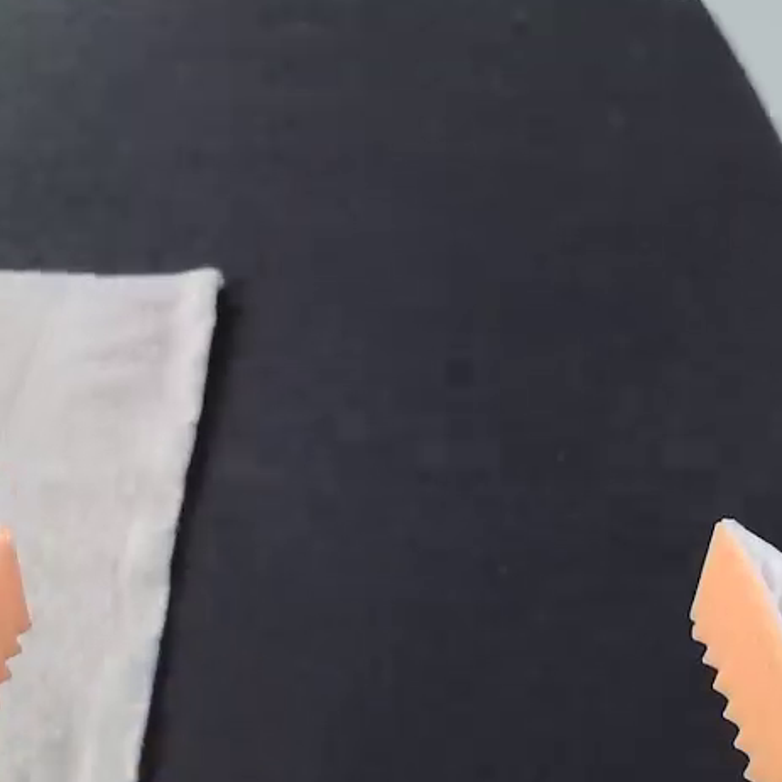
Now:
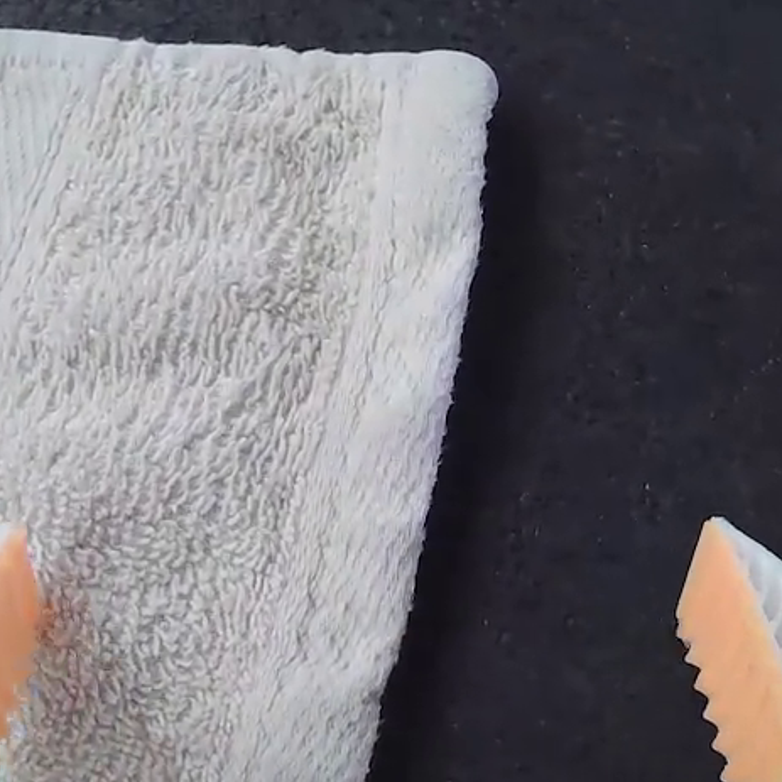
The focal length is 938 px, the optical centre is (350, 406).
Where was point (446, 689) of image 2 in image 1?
[222, 425]
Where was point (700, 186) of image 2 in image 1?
[310, 272]
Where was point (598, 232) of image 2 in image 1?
[270, 293]
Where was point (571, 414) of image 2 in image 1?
[260, 345]
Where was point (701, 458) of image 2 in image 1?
[308, 352]
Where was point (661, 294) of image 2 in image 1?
[292, 308]
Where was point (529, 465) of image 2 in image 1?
[246, 361]
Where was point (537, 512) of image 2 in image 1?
[249, 373]
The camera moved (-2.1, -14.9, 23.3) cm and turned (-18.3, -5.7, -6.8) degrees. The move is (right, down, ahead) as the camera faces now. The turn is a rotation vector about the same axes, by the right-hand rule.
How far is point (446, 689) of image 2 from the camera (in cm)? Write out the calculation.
In image 1: (222, 425)
Lens distortion: too large to triangulate
Estimated depth ≈ 11.7 cm
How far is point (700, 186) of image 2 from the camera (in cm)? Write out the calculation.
In image 1: (310, 272)
Lens distortion: too large to triangulate
Estimated depth ≈ 13.8 cm
